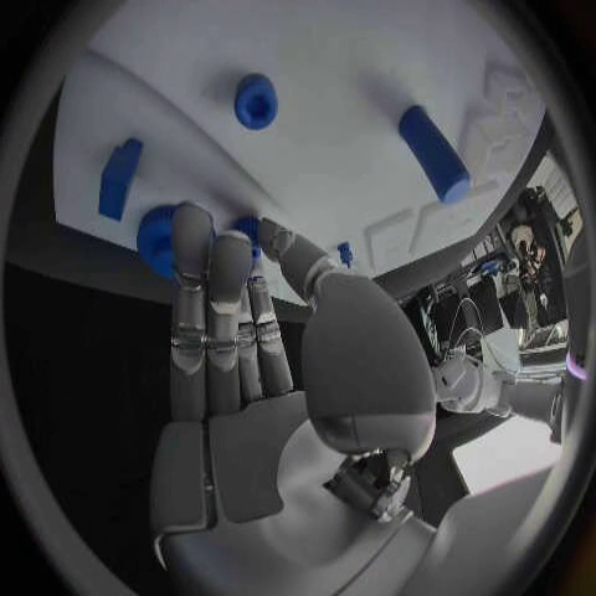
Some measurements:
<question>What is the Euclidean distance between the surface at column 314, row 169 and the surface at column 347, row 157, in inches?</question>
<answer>0.7</answer>
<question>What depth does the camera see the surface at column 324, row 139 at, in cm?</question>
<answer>6.4</answer>
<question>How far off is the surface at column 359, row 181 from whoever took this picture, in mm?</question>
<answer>93</answer>
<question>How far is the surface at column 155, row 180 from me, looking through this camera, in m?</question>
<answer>0.065</answer>
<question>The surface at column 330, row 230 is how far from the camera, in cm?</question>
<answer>14.4</answer>
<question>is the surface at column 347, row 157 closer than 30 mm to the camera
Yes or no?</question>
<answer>No.</answer>
